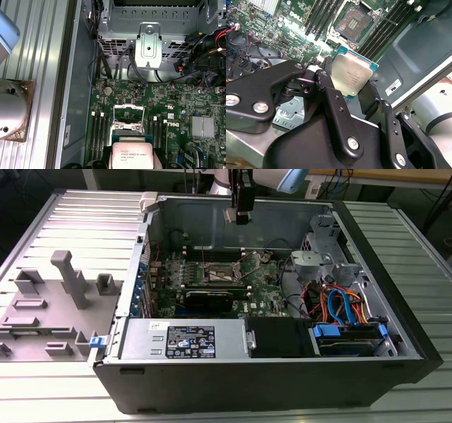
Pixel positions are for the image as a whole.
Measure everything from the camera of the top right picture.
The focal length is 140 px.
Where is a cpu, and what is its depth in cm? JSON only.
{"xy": [351, 75], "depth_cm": 15.1}
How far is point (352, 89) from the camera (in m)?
0.158
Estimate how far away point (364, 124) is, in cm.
8.9
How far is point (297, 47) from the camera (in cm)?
30.6
